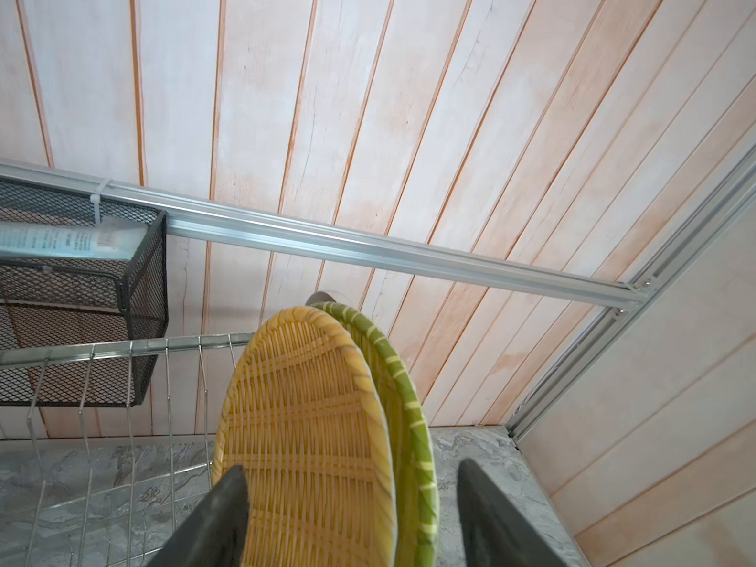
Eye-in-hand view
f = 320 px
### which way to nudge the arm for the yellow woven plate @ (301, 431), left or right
Going by the photo, left.

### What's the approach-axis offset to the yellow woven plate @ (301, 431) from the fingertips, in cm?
7.1 cm.

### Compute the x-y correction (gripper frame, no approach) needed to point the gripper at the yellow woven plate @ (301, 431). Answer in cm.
Move the gripper 3.0 cm left and 6.4 cm down.

